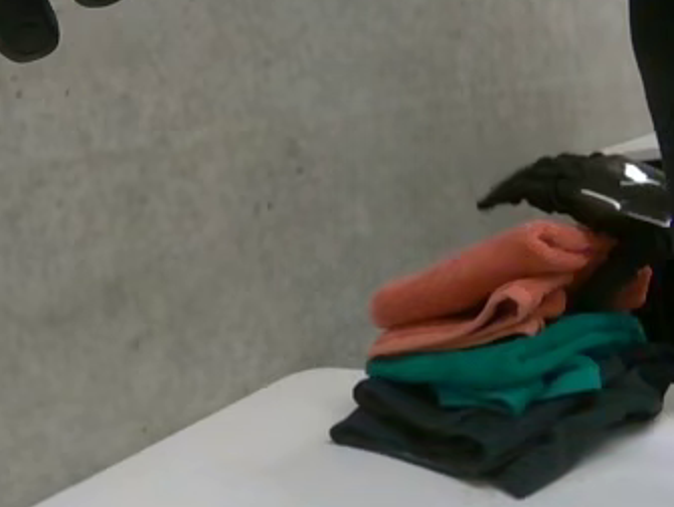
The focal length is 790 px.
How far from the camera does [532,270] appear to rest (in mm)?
616

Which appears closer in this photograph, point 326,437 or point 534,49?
point 326,437

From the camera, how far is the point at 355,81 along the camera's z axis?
1.12 m

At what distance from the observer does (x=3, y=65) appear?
711mm

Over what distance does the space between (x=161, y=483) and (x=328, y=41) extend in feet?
2.08

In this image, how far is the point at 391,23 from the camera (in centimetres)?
119.5

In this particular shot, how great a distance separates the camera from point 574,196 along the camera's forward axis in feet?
2.04

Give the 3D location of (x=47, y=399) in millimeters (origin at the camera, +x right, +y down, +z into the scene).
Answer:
(-269, 135, 735)

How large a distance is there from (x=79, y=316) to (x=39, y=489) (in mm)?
162

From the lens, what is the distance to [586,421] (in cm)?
59.5

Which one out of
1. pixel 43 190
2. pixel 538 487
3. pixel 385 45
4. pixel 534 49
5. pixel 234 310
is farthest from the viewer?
pixel 534 49

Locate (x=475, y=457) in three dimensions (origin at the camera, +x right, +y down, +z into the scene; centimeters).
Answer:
(10.4, 15.3, 59.5)

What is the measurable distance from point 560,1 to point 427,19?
562mm

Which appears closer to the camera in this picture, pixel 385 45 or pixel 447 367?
pixel 447 367

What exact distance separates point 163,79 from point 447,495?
0.53 m

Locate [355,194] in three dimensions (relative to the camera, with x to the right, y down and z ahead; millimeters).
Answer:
(25, -84, 1114)

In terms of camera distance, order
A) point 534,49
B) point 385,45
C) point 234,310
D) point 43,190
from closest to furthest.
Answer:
1. point 43,190
2. point 234,310
3. point 385,45
4. point 534,49

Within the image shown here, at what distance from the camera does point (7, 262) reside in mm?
707

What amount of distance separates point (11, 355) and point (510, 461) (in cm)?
44.2

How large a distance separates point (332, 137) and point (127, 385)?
0.45 m

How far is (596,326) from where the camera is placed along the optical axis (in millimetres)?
632

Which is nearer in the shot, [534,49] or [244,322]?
[244,322]

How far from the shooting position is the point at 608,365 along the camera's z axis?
2.044ft
